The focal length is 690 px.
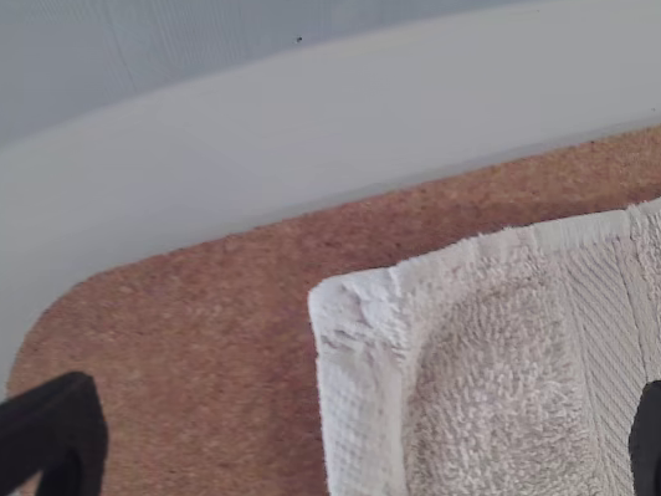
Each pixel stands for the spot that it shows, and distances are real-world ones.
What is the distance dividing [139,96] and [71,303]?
60mm

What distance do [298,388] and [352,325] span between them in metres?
0.02

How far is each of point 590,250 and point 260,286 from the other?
83 millimetres

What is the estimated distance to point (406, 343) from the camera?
0.15m

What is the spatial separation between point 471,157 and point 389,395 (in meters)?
0.07

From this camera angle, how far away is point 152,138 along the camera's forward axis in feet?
0.57

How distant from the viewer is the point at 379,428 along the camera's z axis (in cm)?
14.4

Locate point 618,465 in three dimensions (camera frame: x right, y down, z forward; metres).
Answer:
(0.071, 0.054, 0.150)

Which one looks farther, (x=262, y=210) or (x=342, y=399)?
(x=262, y=210)

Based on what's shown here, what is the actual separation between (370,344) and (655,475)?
0.247ft

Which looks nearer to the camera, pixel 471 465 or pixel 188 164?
pixel 471 465

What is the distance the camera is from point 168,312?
16.0 cm

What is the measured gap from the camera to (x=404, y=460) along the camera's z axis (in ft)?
0.49

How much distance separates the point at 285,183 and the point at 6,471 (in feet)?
0.38

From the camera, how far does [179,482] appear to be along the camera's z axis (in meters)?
0.15

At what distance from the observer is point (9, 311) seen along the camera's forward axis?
0.16 meters

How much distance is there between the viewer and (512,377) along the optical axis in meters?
0.15

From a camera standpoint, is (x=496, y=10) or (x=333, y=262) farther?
(x=496, y=10)

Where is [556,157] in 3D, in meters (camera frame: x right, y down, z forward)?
(0.059, -0.024, 0.171)

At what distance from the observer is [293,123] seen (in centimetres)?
17.6

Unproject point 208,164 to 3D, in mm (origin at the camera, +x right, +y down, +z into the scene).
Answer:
(-32, -21, 173)
